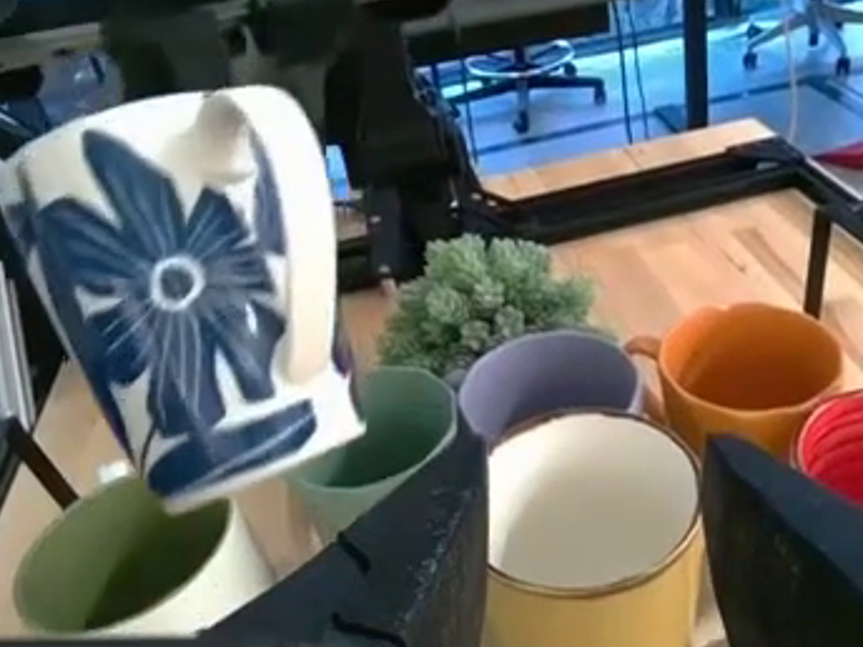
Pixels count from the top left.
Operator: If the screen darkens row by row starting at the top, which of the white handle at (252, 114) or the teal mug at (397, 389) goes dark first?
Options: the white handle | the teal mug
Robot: the white handle
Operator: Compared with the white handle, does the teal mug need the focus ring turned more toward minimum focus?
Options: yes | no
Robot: no
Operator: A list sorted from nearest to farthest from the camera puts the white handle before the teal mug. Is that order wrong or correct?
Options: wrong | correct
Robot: correct
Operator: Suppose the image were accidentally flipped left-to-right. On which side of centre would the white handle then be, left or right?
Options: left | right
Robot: right
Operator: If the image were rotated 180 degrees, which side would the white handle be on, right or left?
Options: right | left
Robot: right
